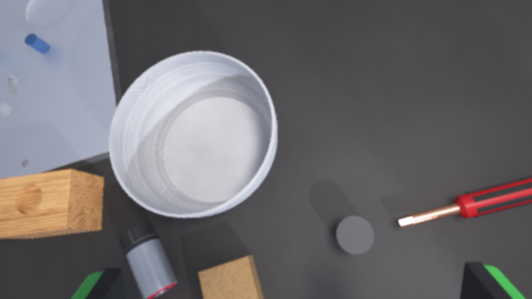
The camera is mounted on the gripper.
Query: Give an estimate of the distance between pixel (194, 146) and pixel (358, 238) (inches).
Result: approx. 6 in
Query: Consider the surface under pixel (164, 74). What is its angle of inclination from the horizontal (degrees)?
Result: approx. 86°
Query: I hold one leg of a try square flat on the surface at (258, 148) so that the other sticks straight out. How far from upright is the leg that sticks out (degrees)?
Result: approx. 0°
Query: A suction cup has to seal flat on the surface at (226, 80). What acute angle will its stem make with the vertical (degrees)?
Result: approx. 74°
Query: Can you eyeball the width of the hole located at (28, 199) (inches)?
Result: approx. 1 in
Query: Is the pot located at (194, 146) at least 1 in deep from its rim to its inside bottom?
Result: yes
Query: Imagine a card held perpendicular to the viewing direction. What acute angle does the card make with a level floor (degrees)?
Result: approx. 16°
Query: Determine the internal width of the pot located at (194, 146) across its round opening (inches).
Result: approx. 5 in
